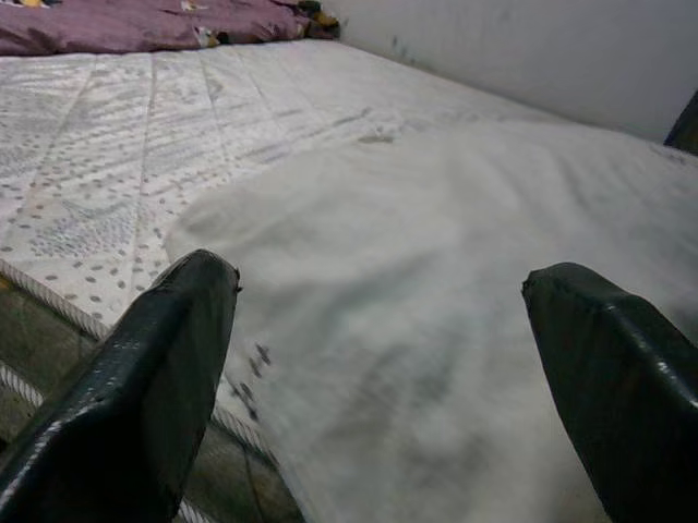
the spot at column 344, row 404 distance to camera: 213 mm
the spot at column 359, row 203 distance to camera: 274 mm
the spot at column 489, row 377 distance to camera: 185 mm
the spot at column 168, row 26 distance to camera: 1018 mm
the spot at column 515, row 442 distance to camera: 168 mm
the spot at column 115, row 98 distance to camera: 678 mm
